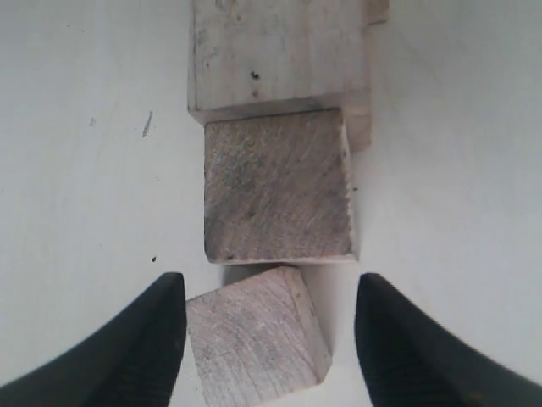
[request] How far the fingers are from the smallest cube at pixel 260,349 (inches)? Number only.
[reply] 1.1
